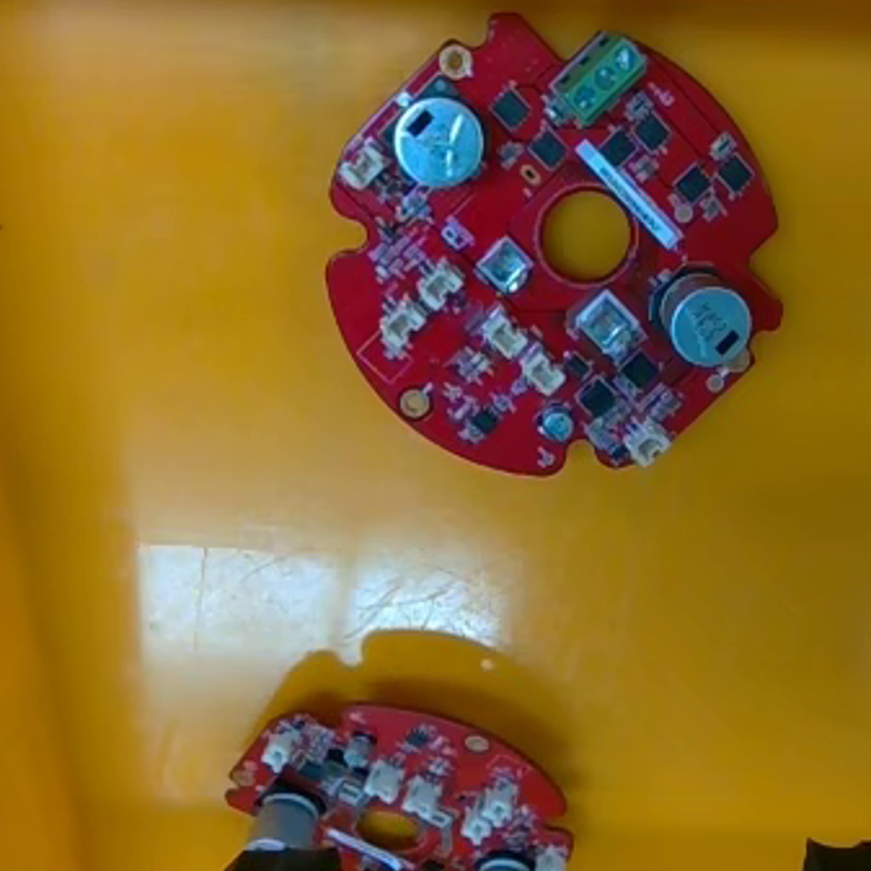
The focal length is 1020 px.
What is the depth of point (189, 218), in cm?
21.5
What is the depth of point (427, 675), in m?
0.267
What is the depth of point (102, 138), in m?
0.208
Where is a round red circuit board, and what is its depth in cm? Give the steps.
Position in the image: (463, 316)
Opposite edges: (394, 94), (706, 406)
Size in the image = sqrt((706 - 394)^2 + (406 - 94)^2) = 441 px
True size: about 9.2 cm
Distance from the camera = focal length * true size / size in the image = 1020 * 9.2 / 441 = 21.3 cm
